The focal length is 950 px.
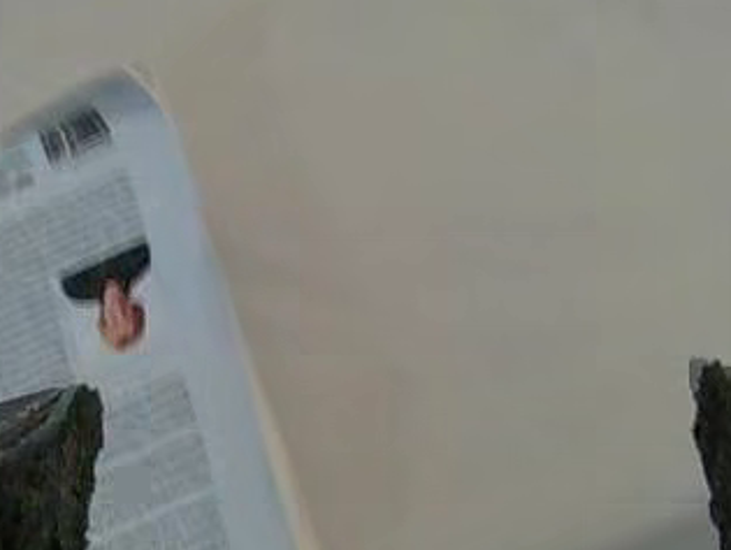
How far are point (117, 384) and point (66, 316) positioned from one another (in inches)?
1.12

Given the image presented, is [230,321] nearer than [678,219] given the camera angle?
Yes

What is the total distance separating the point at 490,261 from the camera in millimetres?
320

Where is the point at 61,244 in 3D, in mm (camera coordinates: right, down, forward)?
(-95, -9, 287)

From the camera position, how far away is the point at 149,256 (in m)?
0.281

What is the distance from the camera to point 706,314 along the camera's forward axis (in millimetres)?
314

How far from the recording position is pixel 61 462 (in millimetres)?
93

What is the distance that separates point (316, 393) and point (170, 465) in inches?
2.28

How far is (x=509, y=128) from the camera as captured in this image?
1.134 feet

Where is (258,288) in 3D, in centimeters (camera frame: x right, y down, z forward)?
(-3.6, 0.5, 31.2)

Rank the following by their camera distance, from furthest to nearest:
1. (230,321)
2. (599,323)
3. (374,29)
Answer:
(374,29)
(599,323)
(230,321)

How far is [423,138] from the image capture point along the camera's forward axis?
34.3 cm

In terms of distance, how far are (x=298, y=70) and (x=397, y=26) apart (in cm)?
4.4

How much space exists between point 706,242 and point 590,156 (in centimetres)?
5.0

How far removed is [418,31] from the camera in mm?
368

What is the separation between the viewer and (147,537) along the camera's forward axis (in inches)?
9.76

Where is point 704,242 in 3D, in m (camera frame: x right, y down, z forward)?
(0.114, -0.011, 0.326)

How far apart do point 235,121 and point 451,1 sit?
10.1 cm

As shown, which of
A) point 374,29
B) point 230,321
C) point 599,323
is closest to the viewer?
point 230,321

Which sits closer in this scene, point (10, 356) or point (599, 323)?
point (10, 356)

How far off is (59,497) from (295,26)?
0.983 feet

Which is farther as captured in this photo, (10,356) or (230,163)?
(230,163)

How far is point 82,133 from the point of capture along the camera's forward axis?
0.301m
